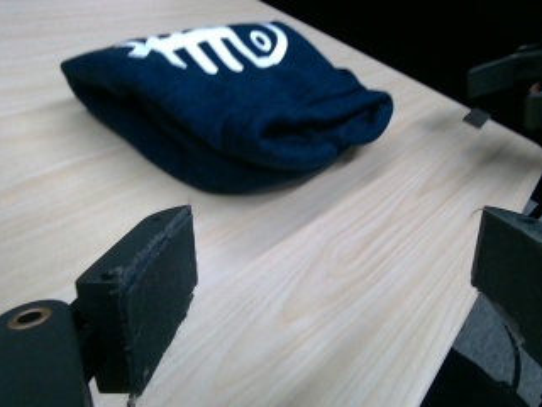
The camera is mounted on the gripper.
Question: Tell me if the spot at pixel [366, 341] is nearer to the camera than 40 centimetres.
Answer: Yep

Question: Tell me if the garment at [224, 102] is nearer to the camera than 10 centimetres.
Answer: Nope

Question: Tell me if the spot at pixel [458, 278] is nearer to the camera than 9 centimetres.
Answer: Nope

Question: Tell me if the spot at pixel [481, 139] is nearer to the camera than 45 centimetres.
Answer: Yep

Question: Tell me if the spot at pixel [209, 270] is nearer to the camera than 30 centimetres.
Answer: Yep

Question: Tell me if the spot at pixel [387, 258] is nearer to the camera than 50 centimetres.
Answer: Yep

